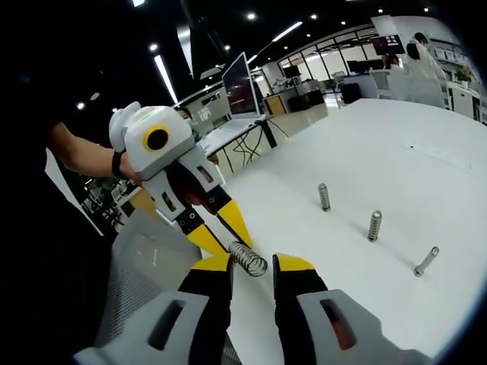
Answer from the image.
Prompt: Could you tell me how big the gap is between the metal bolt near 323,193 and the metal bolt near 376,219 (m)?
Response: 0.095 m

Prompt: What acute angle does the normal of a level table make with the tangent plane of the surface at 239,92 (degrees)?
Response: 11 deg

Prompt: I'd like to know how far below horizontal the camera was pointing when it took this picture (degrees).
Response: 27 deg

